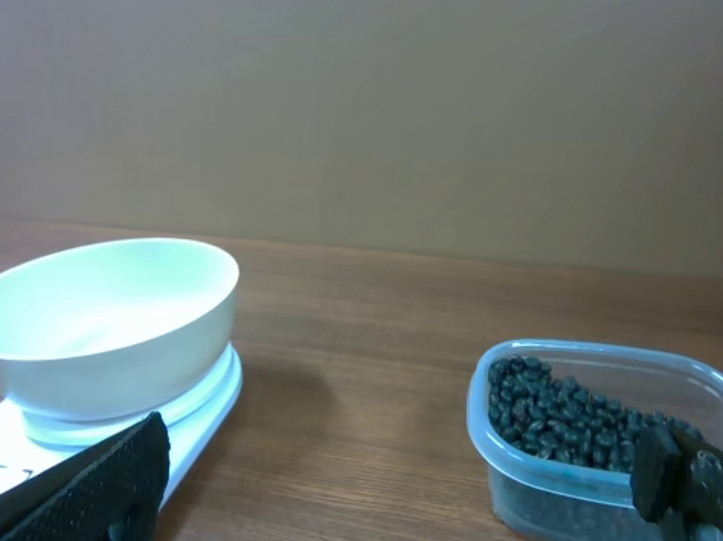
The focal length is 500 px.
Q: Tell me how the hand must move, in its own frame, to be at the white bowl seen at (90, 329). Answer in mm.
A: left by 249; down by 132; forward by 251
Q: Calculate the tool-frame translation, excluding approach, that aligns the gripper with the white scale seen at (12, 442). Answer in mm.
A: left by 249; down by 157
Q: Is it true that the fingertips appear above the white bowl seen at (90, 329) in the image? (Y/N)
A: N
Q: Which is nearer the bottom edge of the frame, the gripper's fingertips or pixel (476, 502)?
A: pixel (476, 502)
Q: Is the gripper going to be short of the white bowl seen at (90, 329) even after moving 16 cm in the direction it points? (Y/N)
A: Y
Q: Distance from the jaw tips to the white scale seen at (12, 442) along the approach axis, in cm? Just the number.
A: 15.9
